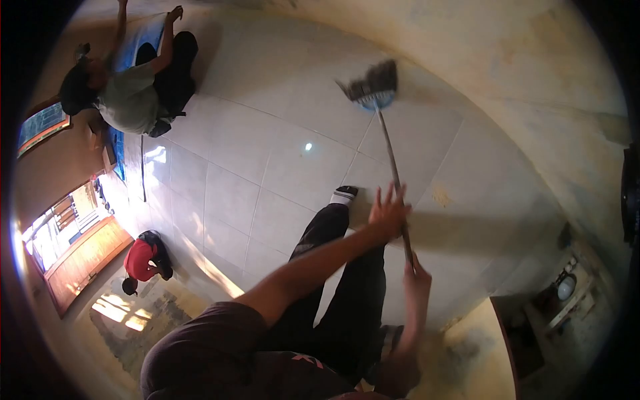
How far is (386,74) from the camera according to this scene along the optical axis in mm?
742

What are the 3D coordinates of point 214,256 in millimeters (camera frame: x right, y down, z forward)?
(-1068, 567, 1660)

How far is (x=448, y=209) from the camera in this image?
99.8cm

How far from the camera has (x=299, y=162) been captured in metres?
1.04

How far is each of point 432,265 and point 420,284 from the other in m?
0.96

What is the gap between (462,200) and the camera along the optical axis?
0.97 meters

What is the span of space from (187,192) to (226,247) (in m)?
0.55

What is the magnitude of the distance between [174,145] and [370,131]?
1.36 m

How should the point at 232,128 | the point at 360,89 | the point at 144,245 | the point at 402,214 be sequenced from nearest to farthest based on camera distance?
the point at 402,214 → the point at 360,89 → the point at 232,128 → the point at 144,245

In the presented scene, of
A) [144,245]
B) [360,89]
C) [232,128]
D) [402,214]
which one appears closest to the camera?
[402,214]

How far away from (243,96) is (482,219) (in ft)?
5.24

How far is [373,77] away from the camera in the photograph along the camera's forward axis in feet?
2.54

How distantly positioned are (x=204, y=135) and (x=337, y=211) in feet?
3.09

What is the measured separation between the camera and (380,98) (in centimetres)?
76.4

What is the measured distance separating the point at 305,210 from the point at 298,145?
366 mm

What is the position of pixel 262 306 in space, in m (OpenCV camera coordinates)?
(-0.102, 0.174, 0.277)

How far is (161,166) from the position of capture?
52.28 inches

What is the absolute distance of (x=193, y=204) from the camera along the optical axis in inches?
53.76

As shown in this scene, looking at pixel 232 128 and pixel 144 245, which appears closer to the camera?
pixel 232 128

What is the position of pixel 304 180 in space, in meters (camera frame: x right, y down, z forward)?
(-0.123, -0.082, 1.080)

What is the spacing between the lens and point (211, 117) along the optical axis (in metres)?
1.02

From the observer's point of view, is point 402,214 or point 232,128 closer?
point 402,214
